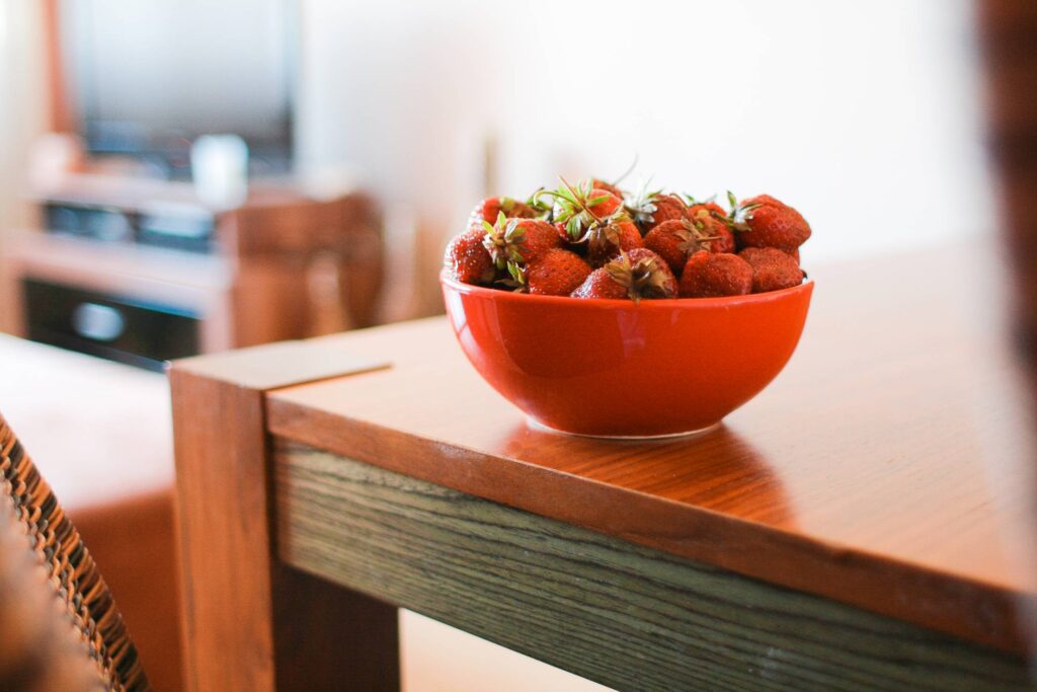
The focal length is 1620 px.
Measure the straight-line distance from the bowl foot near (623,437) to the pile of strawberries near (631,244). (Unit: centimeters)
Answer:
about 8.6 centimetres
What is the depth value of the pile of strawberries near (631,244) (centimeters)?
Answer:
about 67.0 centimetres
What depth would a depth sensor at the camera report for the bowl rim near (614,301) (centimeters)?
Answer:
about 65.4 centimetres
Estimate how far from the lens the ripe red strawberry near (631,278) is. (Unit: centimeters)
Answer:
about 65.2 centimetres
